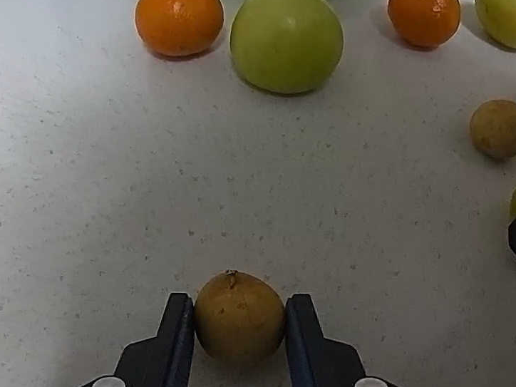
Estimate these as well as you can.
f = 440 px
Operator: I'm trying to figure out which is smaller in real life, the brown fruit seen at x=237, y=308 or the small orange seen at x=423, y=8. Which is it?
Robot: brown fruit
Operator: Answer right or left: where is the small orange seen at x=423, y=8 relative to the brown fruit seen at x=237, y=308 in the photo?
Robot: right
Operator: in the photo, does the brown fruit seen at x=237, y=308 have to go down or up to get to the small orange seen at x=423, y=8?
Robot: up
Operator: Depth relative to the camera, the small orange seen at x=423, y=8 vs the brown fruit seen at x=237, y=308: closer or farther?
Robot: farther
